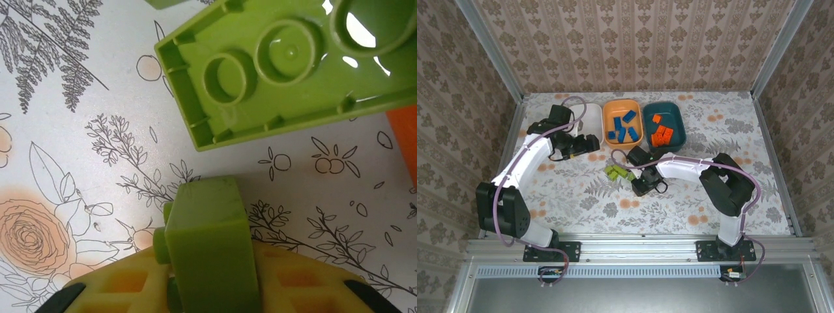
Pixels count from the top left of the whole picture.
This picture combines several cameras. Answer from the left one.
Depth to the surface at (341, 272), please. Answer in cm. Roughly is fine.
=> Roughly 7 cm.
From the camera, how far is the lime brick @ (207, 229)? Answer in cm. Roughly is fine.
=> That's 6 cm.
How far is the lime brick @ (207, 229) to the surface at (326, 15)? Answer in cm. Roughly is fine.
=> That's roughly 5 cm.
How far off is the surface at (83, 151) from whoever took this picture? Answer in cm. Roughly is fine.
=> Somewhere near 9 cm.
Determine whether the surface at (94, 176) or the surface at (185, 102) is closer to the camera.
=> I'd say the surface at (185, 102).
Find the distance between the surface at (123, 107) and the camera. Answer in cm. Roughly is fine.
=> It's 9 cm away.
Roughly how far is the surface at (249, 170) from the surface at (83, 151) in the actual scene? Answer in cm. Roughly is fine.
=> They're about 6 cm apart.
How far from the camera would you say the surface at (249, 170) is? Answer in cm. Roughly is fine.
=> I'd say 8 cm.
